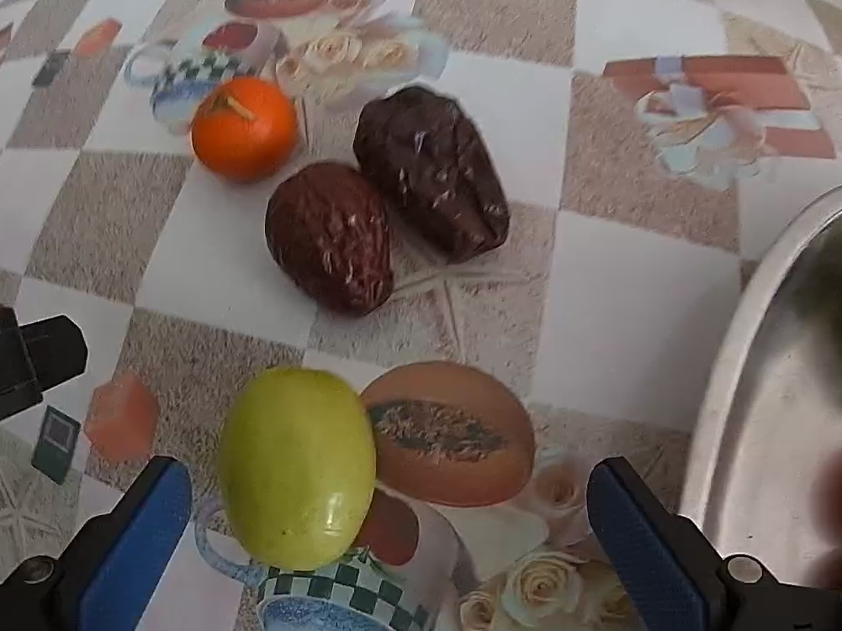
0.02 m wide hole, the wrinkled date at pixel (325, 218) pass or not
(yes/no) no
